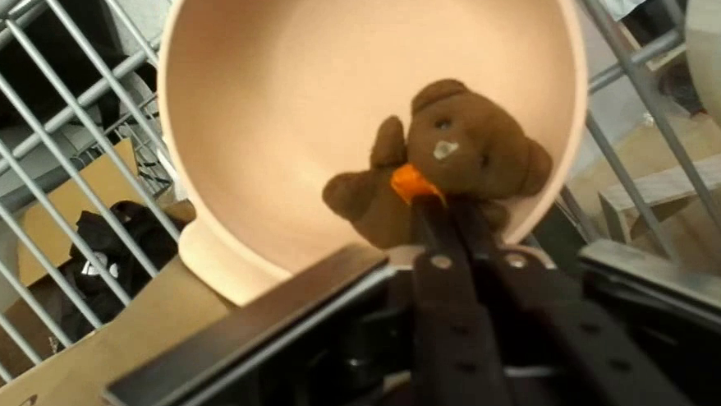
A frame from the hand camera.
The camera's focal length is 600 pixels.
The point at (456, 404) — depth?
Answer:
3.1 in
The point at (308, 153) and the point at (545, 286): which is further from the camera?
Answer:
the point at (308, 153)
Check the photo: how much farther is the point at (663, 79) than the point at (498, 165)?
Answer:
16.2 in
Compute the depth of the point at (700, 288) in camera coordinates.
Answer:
4.7 in
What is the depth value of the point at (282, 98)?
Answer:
8.0 in
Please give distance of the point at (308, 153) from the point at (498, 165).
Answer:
2.8 in
